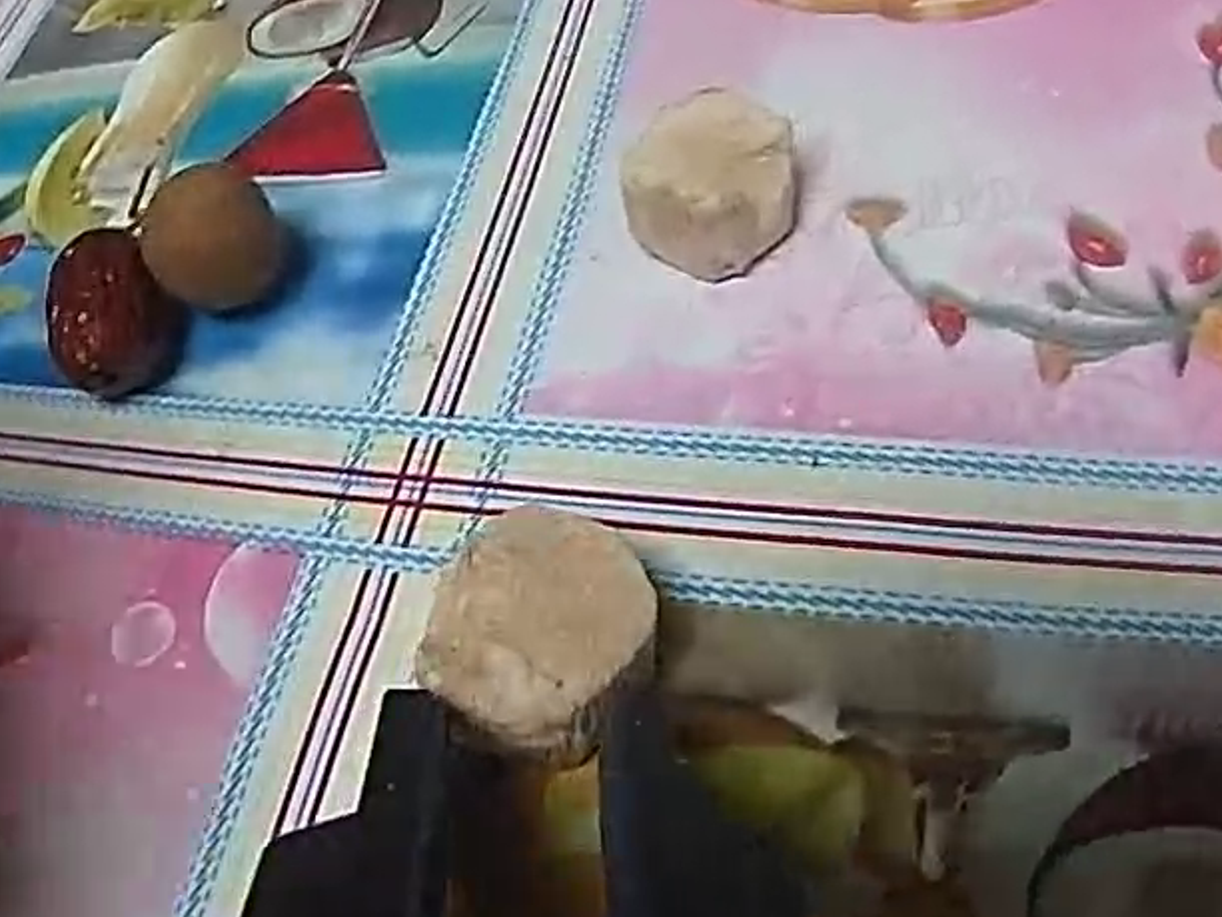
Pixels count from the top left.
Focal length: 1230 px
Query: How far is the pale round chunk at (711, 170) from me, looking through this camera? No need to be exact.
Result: 16 cm
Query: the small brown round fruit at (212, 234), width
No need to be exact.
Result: 2 cm
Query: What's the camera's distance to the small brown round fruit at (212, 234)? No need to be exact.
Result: 17 cm
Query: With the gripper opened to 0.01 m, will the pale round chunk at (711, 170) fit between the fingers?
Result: no
